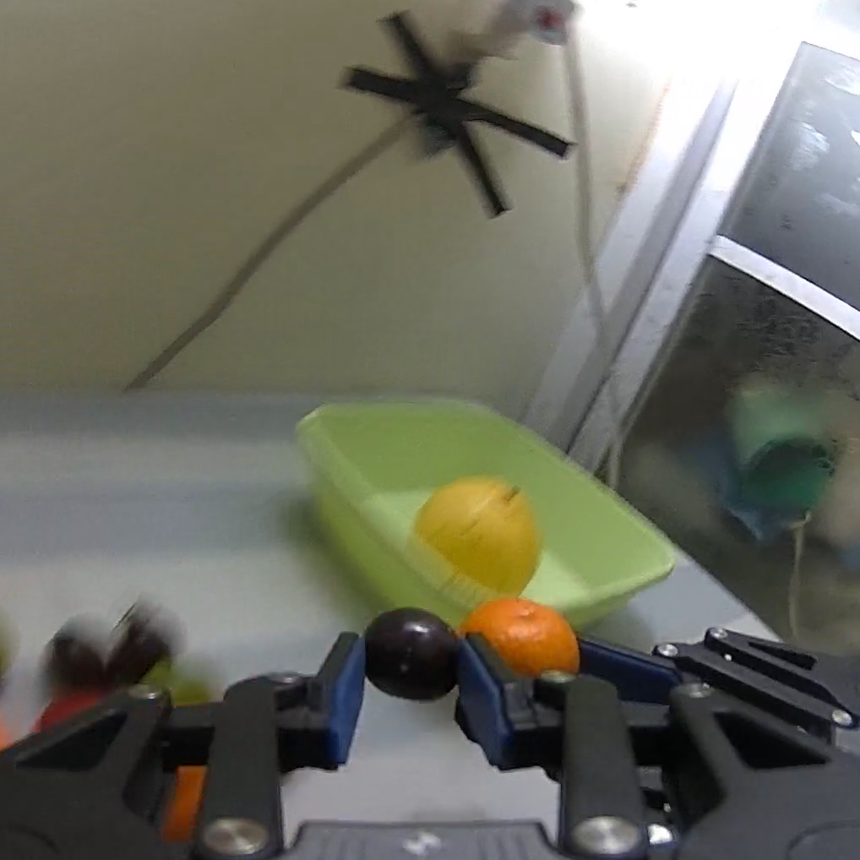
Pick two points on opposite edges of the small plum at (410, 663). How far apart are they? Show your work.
Actual span ≈ 2.1 cm
Opposite edges: (409, 699), (413, 608)
Apparent span = √((413 − 409)² + (699 − 608)²) = 91 px
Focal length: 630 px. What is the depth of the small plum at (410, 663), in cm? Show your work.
Distance from the camera = focal length × actual span ÷ apparent span = 630 × 2.1 ÷ 91 = 14.5 cm
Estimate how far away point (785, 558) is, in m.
0.549
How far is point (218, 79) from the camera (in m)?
0.319
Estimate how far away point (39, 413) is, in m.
0.352
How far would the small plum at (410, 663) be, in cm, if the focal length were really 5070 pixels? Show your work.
Distance from the camera = focal length × actual span ÷ apparent span = 5070 × 2.1 ÷ 91 = 117.0 cm
